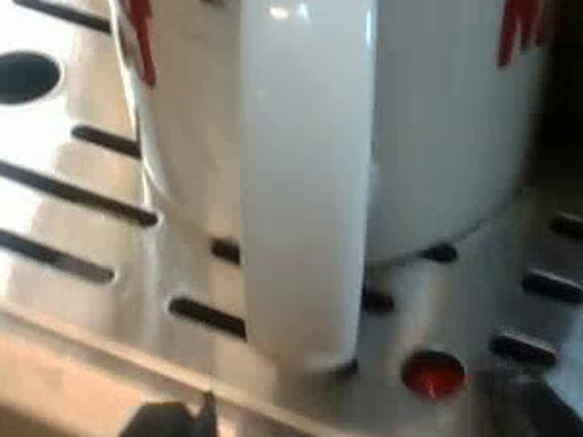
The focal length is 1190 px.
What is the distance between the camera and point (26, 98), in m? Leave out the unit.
0.263
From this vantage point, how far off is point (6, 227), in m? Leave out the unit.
0.236
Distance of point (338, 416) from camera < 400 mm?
Yes
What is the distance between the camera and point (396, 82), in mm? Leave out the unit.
199
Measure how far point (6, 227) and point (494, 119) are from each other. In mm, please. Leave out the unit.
97
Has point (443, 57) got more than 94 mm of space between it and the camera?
Yes
